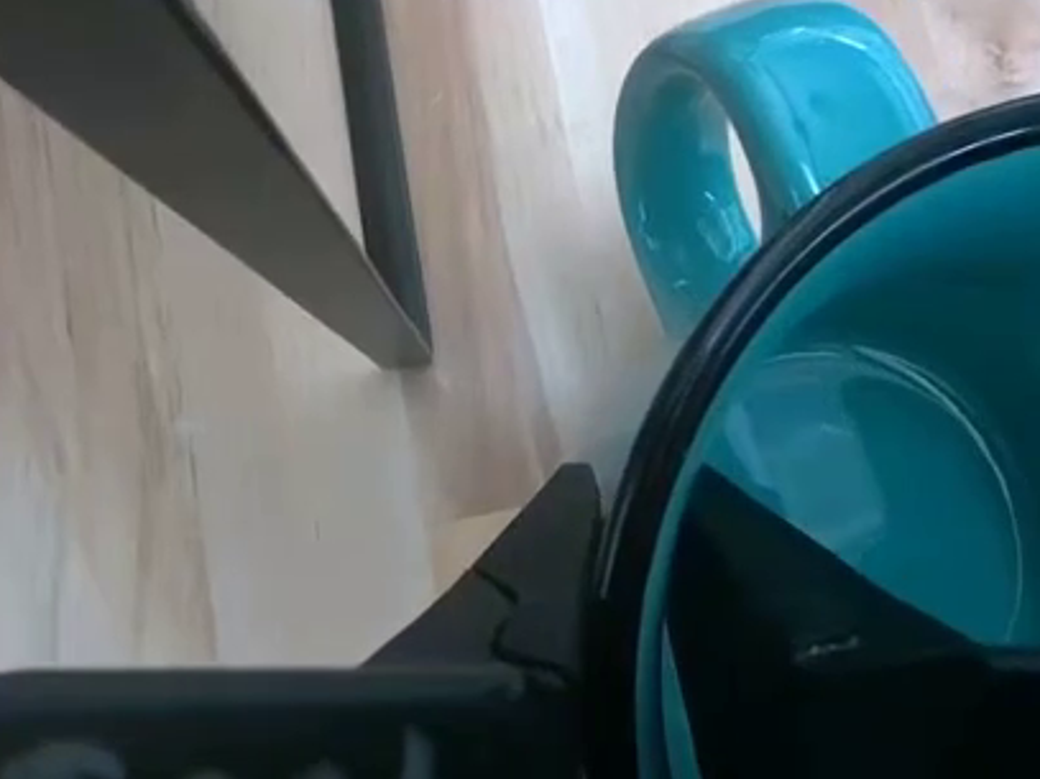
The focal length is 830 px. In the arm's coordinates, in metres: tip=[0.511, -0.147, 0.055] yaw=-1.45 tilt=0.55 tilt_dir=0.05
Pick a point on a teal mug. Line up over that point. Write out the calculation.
Teal mug: pixel (1008, 374)
Going straight down, the gripper lands at: (617, 487)
Gap right in the image ≈ 0.062 m
Gap up in the image ≈ 0.018 m
Image right, in the arm's axes = (cos(yaw), sin(yaw)) = (cos(-1.45), sin(-1.45)) = (0.121, -0.993)
Image up, in the arm's axes = (-sin(yaw), cos(yaw)) = (0.993, 0.121)
Move = gap right × image right + gap up × image up = 0.062 × (0.121, -0.993) + 0.018 × (0.993, 0.121) = (0.025, -0.059) m
New position = tip + move = (0.511, -0.147) + (0.025, -0.059) = (0.536, -0.206) m
Length of the move = √(0.025² + (-0.059)²) = 0.064 m
Lined up before the move (within 0.02 m)? 0.064 ≥ 0.02, so no
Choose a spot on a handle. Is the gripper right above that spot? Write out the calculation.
Handle: pixel (785, 67)
Going straight down, the gripper lands at: (617, 487)
Gap right in the image ≈ 0.022 m
Gap up in the image ≈ 0.056 m
Image right, in the arm's axes = (cos(yaw), sin(yaw)) = (cos(-1.45), sin(-1.45)) = (0.121, -0.993)
Image up, in the arm's axes = (-sin(yaw), cos(yaw)) = (0.993, 0.121)
Move = gap right × image right + gap up × image up = 0.022 × (0.121, -0.993) + 0.056 × (0.993, 0.121) = (0.058, -0.015) m
New position = tip + move = (0.511, -0.147) + (0.058, -0.015) = (0.569, -0.162) m
Length of the move = √(0.058² + (-0.015)²) = 0.060 m
Lined up (within 0.02 m)? 0.060 ≥ 0.02, so no
